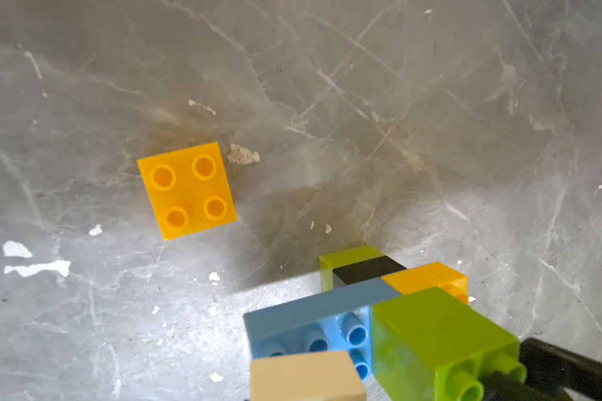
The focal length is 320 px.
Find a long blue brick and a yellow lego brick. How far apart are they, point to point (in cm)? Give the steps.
Long blue brick: pixel (322, 321), depth: about 12.2 cm
Yellow lego brick: pixel (185, 178), depth: about 12.9 cm
Offset across the image: about 7.6 cm
Depth offset = 12.9 - 12.2 = 0.7 cm
Straight-line distance = sqrt(offset across the image^2 + depth offset^2) = sqrt(7.6^2 + 0.7^2) = 7.6 cm
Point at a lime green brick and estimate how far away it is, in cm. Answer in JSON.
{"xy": [440, 345], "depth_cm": 9.9}
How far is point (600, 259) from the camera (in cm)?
25.8
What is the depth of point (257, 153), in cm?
15.3
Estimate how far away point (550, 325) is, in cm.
26.0
